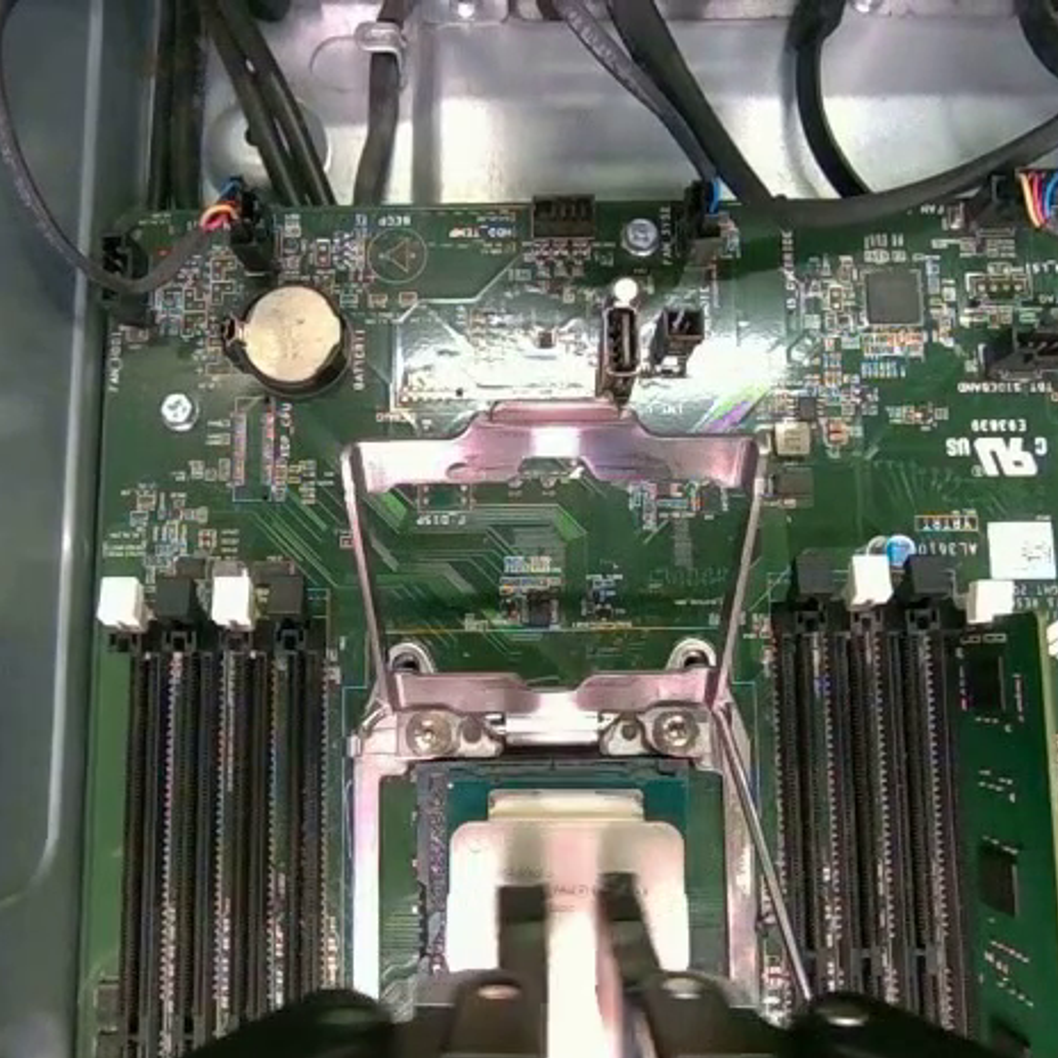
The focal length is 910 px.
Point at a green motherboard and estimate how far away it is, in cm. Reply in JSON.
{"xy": [995, 411], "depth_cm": 18.3}
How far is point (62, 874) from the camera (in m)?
0.17
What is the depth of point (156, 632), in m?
0.17
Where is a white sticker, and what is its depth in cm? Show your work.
Pixel: (1020, 546)
Opposite edges: (990, 552), (1054, 549)
Size in pixels = √((1054 − 990)² + (552 − 549)²) = 64 px
Physical size ≈ 1.3 cm
Distance from the camera = focal length × physical size / size in pixels = 910 × 1.3 / 64 = 18.5 cm
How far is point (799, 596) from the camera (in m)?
0.16
